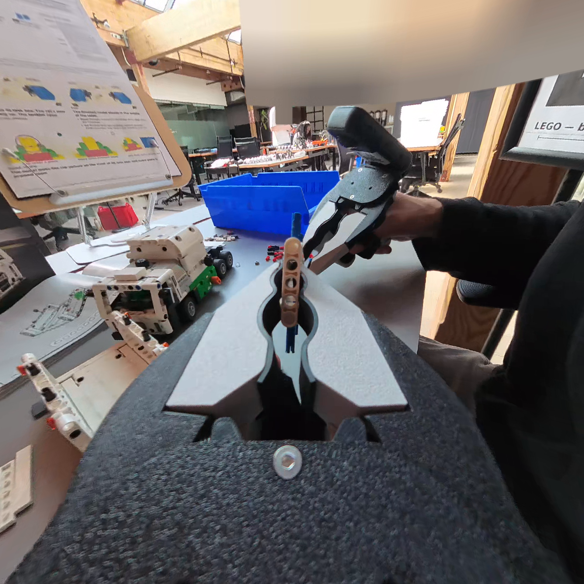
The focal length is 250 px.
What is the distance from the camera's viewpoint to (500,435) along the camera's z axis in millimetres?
241

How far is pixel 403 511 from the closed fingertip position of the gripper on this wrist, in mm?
123

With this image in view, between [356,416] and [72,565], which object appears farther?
[356,416]

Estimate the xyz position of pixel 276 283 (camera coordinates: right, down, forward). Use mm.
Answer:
(-7, -4, 118)

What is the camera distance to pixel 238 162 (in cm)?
336.9

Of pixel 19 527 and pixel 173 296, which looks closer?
pixel 19 527

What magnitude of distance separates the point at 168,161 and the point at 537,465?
738 millimetres

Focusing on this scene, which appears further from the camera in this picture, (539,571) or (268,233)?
(268,233)

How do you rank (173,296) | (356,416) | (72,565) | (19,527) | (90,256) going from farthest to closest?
1. (90,256)
2. (173,296)
3. (19,527)
4. (356,416)
5. (72,565)

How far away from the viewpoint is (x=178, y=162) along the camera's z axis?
0.571 metres

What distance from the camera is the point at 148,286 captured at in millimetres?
236

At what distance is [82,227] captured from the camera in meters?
0.512

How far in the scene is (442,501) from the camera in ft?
0.146

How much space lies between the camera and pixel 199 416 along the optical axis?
2.43 inches

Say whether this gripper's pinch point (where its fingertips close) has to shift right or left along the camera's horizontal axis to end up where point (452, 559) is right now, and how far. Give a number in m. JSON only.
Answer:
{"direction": "right", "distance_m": 0.025}

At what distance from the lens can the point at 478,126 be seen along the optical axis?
499.3 cm

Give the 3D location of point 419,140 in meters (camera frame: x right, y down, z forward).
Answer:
(1.739, -2.053, 3.332)

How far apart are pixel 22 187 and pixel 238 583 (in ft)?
1.950

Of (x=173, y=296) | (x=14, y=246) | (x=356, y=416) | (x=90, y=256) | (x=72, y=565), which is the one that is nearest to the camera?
(x=72, y=565)

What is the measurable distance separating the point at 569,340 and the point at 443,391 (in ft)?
0.714

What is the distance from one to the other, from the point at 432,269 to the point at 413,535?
37.0cm

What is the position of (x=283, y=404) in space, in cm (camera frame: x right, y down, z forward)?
(-0.7, 9.0, 19.6)

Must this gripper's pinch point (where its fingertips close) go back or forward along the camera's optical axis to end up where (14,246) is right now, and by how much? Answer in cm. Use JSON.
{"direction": "forward", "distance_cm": 20.2}

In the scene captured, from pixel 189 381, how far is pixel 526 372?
30.3cm

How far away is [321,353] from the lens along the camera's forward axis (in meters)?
0.079

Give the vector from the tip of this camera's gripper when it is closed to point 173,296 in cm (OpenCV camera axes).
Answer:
(-12.9, 1.9, 11.4)

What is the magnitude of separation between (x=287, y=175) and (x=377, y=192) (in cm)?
46.4
